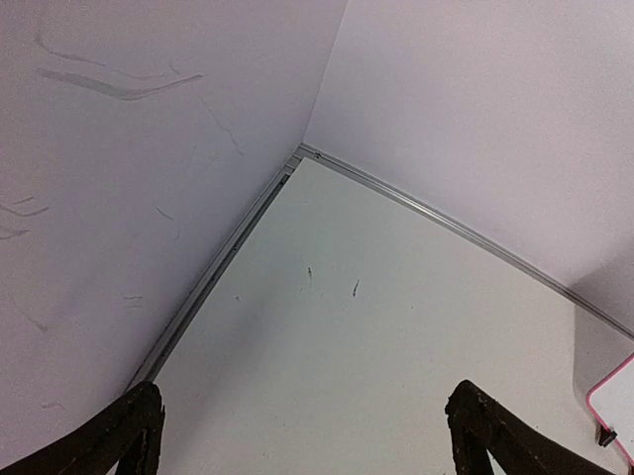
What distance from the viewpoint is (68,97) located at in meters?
0.114

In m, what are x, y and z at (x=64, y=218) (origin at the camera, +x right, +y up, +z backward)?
(-0.127, 0.007, -0.144)

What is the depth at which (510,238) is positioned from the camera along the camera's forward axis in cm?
55.1

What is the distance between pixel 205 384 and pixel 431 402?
263 millimetres

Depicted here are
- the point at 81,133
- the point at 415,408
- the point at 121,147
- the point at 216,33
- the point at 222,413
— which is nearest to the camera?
the point at 81,133

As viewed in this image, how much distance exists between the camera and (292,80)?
1.258 feet

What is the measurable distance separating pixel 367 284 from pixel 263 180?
0.202 meters

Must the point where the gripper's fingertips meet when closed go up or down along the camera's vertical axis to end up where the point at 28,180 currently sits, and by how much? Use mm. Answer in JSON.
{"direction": "up", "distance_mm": 74}

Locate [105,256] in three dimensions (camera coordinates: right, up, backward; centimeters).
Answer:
(-13.4, -1.7, -19.4)

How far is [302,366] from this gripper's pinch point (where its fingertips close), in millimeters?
276

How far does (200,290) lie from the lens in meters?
0.379

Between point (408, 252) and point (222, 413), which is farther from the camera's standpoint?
point (408, 252)

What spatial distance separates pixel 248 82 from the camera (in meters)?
0.277

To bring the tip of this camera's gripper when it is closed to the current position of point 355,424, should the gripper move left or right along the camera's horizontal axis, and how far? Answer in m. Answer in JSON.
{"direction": "right", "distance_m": 0.050}

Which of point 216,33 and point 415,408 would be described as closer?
point 216,33

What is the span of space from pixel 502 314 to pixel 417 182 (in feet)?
0.867

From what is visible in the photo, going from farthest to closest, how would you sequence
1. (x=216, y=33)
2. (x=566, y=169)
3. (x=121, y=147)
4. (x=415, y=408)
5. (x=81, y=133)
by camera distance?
1. (x=566, y=169)
2. (x=415, y=408)
3. (x=216, y=33)
4. (x=121, y=147)
5. (x=81, y=133)

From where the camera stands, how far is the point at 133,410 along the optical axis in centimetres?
7.5

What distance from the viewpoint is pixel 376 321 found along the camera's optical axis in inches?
16.03

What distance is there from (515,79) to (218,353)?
516 mm

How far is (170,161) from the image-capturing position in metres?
0.225

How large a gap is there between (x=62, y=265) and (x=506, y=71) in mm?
524

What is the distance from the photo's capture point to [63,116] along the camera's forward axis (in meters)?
0.117

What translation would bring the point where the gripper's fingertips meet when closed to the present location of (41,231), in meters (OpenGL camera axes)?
(-0.132, 0.052, -0.037)

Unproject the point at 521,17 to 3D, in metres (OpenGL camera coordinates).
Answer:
(0.275, 0.276, -0.313)

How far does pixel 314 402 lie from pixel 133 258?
0.235 metres

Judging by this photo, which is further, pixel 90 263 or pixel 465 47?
pixel 465 47
